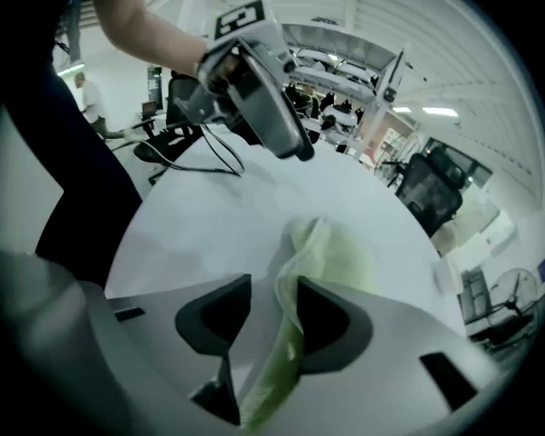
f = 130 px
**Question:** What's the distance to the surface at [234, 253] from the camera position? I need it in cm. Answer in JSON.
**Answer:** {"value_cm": 12.7}

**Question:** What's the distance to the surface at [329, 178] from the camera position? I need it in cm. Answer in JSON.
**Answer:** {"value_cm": 28.8}

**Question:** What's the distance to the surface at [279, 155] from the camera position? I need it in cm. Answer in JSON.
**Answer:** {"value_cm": 12.1}

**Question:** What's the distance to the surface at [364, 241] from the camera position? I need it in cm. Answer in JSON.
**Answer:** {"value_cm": 17.7}

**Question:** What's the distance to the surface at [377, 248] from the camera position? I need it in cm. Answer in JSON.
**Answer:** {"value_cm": 17.3}

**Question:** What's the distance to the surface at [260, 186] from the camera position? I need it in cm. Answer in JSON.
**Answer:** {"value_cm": 20.9}

